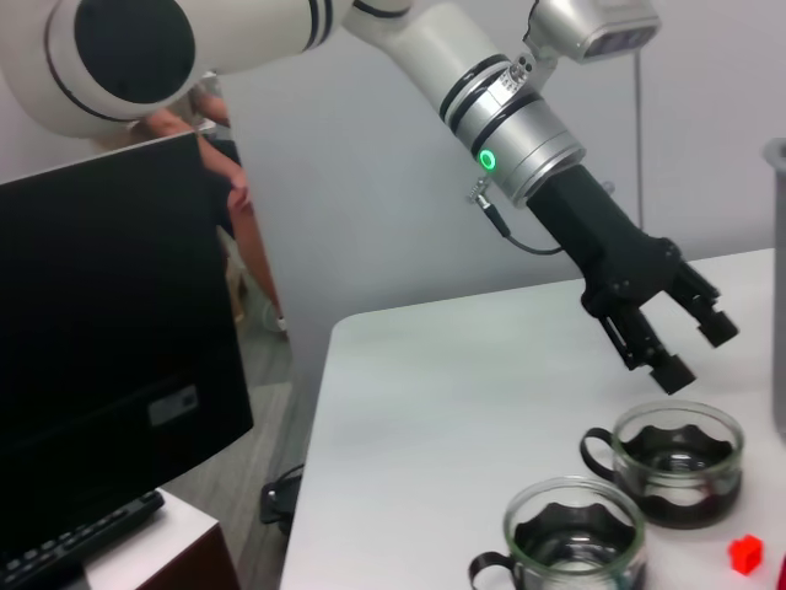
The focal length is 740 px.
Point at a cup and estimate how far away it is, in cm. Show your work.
Location: (678, 449)
Endpoints: (584, 459), (741, 468)
Size in pixels = sqrt((741 - 584)^2 + (468 - 459)^2) = 157 px
Physical size ≈ 10.6 cm
Distance from the camera = focal length * physical size / size in pixels = 740 * 10.6 / 157 = 50.0 cm
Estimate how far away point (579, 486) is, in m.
0.438
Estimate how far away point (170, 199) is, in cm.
65.1
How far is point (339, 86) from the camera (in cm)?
72.6
